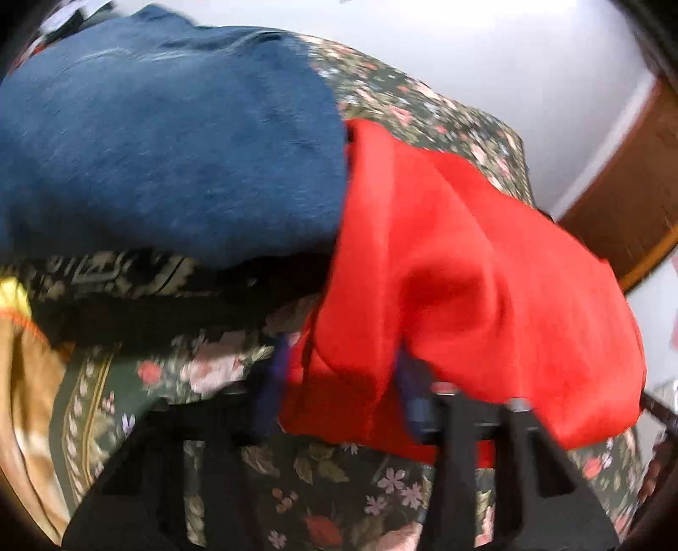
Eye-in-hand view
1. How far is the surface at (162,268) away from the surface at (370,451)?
13.1 centimetres
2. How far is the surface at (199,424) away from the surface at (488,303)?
10.5 centimetres
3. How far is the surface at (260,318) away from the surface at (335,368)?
9.8 centimetres
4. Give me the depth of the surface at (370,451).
11.0 centimetres
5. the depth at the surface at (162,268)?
9.3 centimetres
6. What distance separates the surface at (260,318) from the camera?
16.9 centimetres
